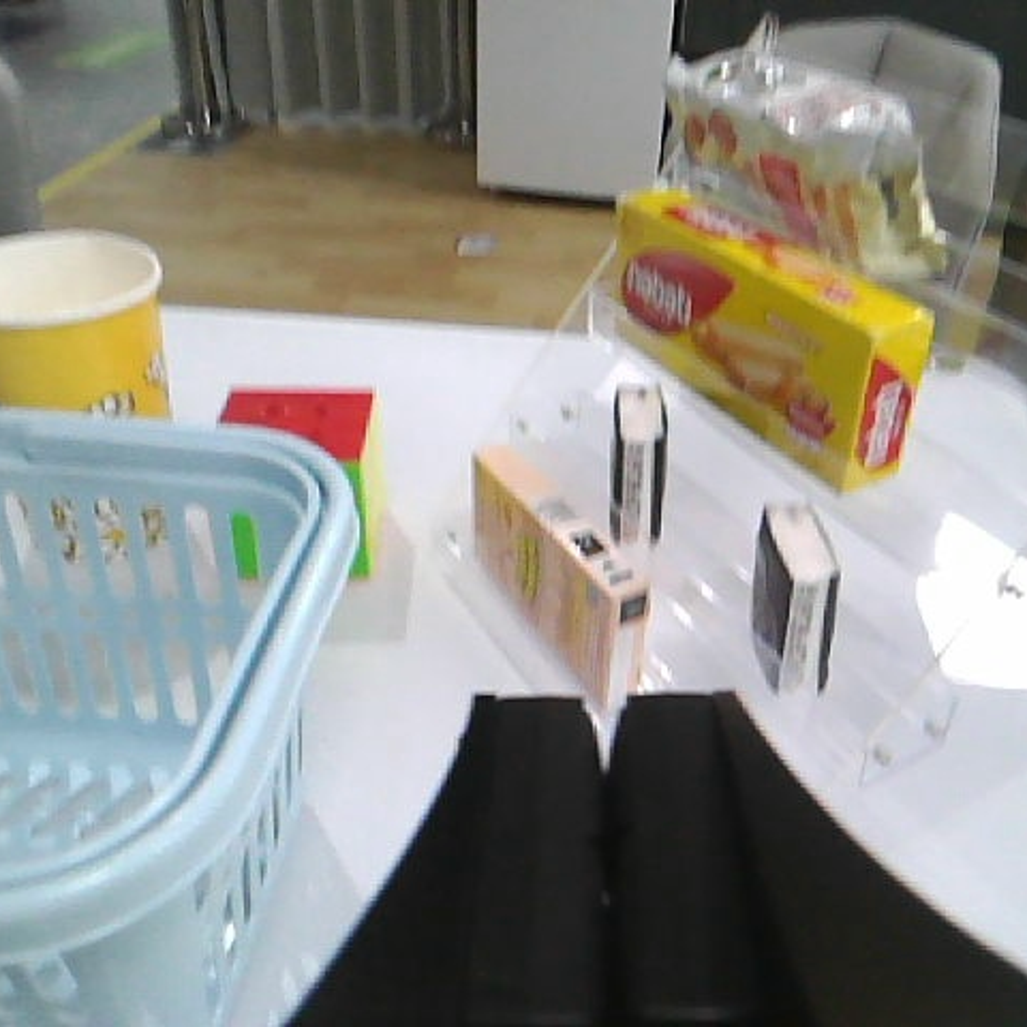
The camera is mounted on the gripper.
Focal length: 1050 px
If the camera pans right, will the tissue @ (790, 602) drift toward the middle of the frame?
Yes
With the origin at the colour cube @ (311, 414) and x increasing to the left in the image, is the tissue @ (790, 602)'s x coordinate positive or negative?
Negative
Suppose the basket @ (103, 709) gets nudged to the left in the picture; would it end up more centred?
No
